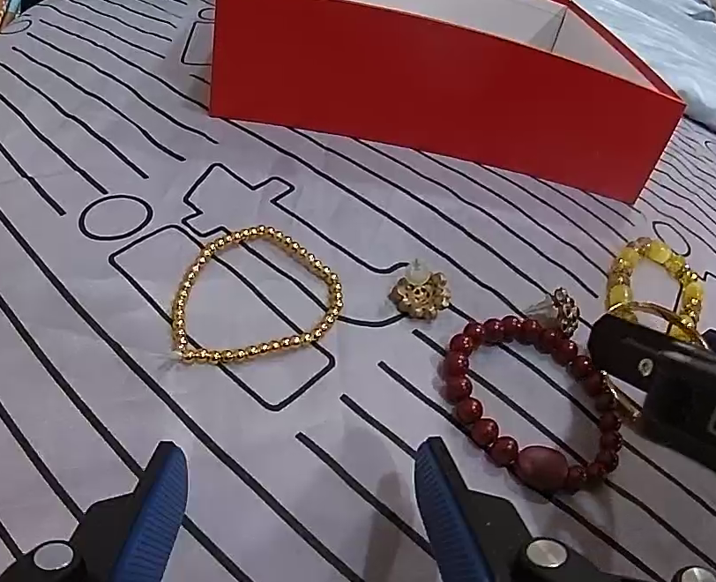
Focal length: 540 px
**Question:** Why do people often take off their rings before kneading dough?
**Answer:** They do it so that sticky dough doesn't get caught in the rings.

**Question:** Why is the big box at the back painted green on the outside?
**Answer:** The outside of the box is actually red, not green.

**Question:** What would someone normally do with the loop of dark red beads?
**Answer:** It is normally worn around the wrist as a bracelet.

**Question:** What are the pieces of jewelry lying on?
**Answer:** A pale cloth with black line patterns

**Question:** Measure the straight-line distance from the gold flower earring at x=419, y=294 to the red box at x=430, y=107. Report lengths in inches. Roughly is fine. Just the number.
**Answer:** 4

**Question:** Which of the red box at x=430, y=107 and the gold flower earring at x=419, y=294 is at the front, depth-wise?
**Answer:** gold flower earring

